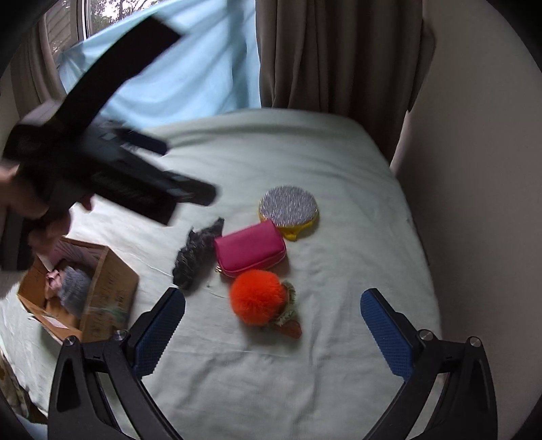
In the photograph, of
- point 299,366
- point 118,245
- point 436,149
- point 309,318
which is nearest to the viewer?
point 299,366

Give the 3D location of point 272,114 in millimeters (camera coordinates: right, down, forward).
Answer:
(6, -342, 547)

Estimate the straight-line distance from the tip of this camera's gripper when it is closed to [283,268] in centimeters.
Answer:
18.3

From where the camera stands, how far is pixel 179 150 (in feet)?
1.747

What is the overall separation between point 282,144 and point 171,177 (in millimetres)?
453

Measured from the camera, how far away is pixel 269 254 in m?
0.289

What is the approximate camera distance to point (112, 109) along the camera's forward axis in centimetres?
74.7

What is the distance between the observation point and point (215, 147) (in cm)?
52.0

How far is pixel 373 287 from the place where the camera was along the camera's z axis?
28.1cm

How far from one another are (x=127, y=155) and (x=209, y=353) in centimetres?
25.7

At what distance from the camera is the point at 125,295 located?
263 millimetres

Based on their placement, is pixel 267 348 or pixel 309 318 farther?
pixel 309 318

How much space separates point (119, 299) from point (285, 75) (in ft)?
2.326

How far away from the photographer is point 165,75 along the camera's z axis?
0.658 m

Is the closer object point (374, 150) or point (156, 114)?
point (374, 150)

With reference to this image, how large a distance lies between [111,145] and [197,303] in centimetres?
25.7

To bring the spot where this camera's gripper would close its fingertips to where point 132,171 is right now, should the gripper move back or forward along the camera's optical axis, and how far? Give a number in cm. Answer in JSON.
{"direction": "back", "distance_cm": 5.3}

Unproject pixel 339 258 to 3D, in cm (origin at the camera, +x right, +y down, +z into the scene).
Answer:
(10.8, 4.3, 31.5)

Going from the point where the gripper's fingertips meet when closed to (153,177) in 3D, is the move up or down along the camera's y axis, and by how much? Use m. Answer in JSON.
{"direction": "up", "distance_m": 0.063}

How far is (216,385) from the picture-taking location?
0.686ft

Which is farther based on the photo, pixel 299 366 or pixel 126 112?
pixel 126 112

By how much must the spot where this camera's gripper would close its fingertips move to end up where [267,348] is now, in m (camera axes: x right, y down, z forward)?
(-0.006, 0.117, 0.111)

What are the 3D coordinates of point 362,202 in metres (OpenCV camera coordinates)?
(0.183, -0.057, 0.385)

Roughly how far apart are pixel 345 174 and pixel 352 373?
38.8cm

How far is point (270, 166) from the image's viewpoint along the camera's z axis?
457 millimetres

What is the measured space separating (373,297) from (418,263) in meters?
0.279

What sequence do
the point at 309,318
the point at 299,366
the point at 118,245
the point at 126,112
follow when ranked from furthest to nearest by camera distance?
the point at 126,112 > the point at 118,245 > the point at 309,318 > the point at 299,366
